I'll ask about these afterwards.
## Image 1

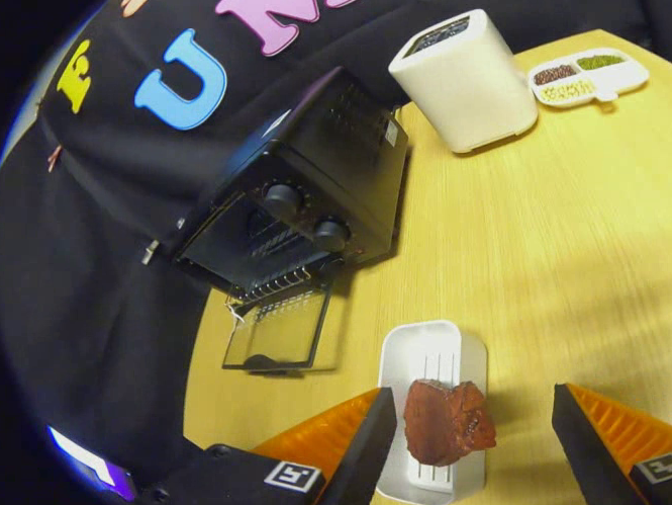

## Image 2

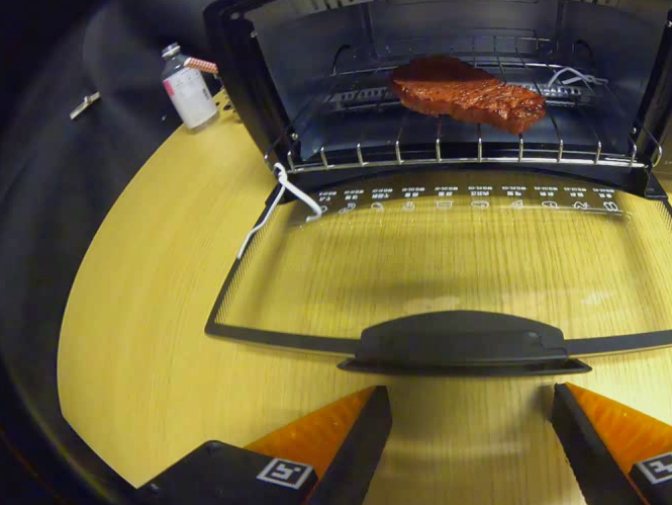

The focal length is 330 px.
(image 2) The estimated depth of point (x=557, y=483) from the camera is 0.095 m.
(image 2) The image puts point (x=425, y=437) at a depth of 0.137 m.
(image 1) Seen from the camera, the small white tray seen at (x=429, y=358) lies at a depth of 0.242 m.
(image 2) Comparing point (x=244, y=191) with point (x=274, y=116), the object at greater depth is point (x=244, y=191).
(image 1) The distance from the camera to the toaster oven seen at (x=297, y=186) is 0.303 m.
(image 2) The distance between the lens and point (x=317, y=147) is 0.240 m.
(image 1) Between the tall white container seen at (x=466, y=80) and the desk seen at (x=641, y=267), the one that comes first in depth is the desk.
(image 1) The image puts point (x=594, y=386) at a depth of 0.152 m.
